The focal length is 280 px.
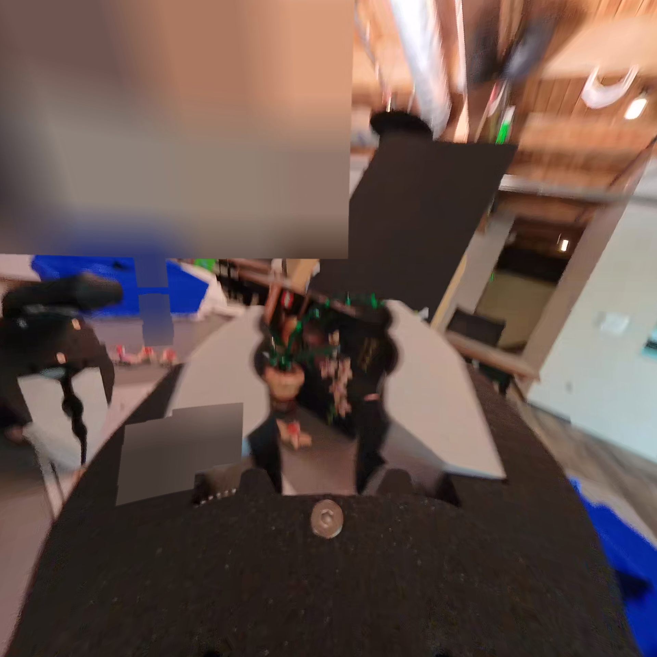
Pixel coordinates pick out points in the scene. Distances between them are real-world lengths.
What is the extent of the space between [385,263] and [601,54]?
3352 mm

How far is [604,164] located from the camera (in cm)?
372.9

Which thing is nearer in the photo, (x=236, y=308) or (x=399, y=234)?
(x=399, y=234)

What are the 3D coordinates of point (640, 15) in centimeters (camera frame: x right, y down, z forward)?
(234.2, -235.5, 207.2)

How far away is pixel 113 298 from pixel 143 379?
0.21 meters

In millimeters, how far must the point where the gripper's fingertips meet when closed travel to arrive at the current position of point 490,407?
88

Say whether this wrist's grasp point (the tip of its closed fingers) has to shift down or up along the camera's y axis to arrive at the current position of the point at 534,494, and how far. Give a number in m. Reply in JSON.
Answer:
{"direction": "down", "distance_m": 0.045}

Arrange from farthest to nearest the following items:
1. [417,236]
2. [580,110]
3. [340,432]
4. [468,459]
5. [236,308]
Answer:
[580,110] > [236,308] > [417,236] > [340,432] > [468,459]

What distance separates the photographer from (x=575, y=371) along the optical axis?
375.8 cm

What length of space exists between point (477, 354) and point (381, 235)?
132.3 cm

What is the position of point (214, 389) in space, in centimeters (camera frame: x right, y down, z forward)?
(-3.3, 1.8, 8.0)

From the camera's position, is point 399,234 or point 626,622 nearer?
point 626,622

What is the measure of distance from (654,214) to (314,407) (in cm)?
518.1

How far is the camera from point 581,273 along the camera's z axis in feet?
13.18

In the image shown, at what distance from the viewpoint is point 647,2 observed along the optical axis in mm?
1986

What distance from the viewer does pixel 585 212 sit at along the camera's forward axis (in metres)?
4.71

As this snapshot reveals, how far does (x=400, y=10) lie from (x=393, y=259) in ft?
7.41

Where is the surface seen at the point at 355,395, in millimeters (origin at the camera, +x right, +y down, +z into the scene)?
(42, 107, 437)

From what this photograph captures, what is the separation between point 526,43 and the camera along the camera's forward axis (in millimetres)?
2098

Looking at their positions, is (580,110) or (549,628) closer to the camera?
(549,628)

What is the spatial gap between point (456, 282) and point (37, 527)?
58.4 cm

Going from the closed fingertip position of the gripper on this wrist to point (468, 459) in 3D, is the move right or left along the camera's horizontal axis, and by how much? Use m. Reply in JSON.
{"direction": "right", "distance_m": 0.033}

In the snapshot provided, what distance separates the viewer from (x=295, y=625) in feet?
0.13

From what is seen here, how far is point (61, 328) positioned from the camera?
0.27m

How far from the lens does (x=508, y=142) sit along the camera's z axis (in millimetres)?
526

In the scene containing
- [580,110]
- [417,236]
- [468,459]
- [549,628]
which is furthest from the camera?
[580,110]

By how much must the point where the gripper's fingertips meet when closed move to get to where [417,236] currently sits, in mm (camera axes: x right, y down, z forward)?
(178, -172, 402)
